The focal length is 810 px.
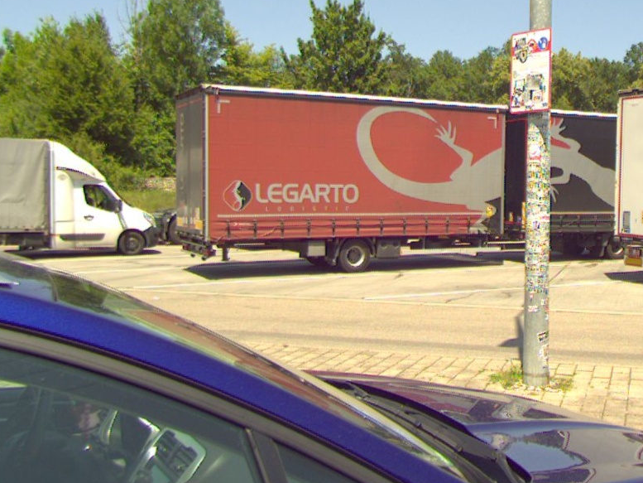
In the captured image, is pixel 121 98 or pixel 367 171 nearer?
pixel 367 171

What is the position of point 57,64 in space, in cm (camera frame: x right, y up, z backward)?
(-1188, 780, -3910)

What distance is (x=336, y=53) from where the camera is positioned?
43.4 meters

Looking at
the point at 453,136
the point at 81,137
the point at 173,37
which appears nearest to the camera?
the point at 453,136

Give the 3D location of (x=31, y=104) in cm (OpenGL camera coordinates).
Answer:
(-1337, 615, -4019)

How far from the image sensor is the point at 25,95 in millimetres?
40370

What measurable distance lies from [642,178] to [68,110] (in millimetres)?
28625

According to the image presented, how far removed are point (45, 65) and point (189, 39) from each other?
27.7 feet

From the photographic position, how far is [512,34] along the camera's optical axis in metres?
6.43

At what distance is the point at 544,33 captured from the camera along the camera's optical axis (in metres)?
6.17

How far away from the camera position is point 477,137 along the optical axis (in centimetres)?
2033

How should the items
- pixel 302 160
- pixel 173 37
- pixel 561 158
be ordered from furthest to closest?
pixel 173 37 → pixel 561 158 → pixel 302 160

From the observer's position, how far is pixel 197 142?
58.5 ft

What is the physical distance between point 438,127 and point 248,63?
25710 millimetres

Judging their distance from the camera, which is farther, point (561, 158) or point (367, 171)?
point (561, 158)

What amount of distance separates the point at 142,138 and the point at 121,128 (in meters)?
2.78

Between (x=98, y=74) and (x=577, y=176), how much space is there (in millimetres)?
25657

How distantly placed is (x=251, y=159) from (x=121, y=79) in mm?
28341

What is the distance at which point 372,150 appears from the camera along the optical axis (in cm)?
1923

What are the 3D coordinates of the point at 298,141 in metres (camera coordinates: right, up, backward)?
(-0.48, 2.16, -18.49)

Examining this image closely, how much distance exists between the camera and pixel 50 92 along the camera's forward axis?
1514 inches

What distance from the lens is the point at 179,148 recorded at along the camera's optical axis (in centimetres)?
1920
